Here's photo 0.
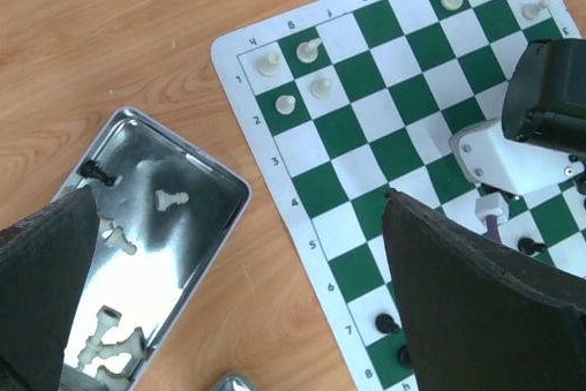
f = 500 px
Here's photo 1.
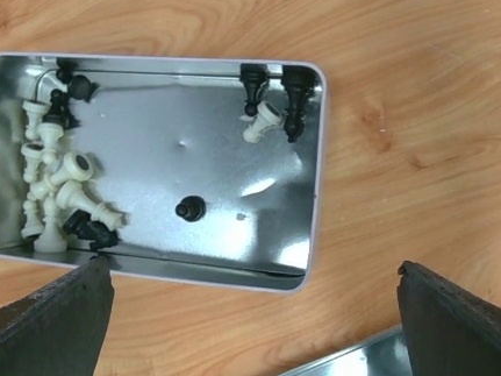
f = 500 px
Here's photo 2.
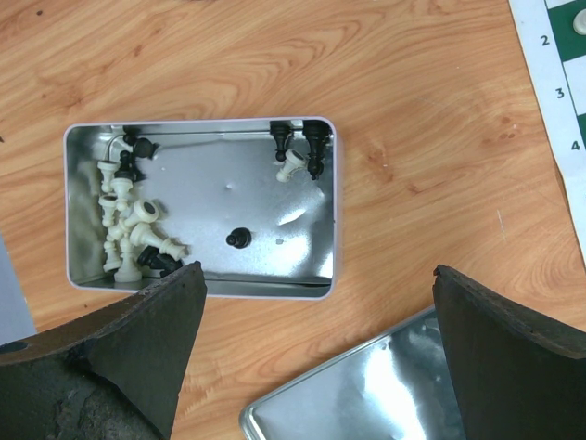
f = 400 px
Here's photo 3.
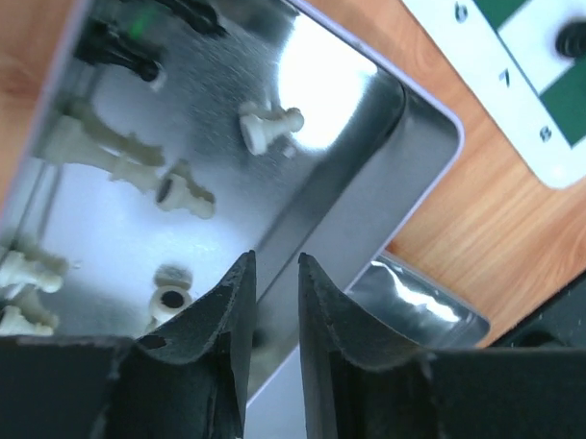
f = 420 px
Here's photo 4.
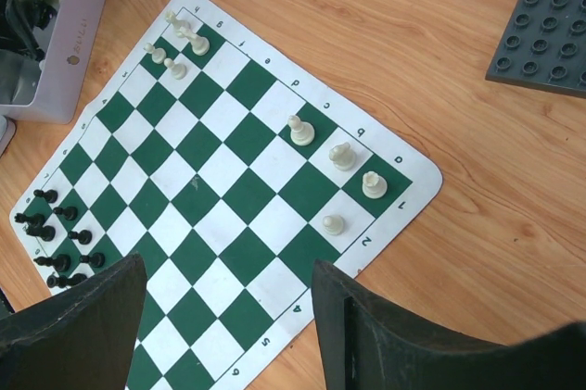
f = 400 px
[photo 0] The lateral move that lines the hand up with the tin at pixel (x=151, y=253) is 2.8 inches to the left.
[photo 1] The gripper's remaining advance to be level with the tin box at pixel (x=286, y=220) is 4.1 inches.
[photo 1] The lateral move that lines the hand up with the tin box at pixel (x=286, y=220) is 0.7 inches to the right.
